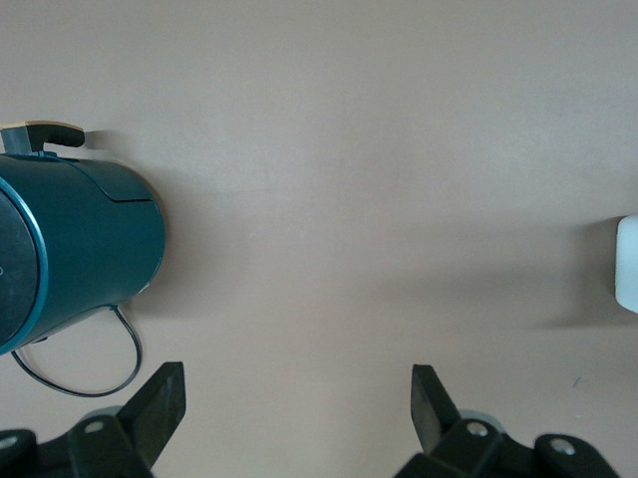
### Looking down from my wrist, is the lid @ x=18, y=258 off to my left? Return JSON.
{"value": true}

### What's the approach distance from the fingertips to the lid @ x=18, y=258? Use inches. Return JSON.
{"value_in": 8.1}

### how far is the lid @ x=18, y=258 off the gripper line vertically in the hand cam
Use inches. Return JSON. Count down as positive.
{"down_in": -1.2}

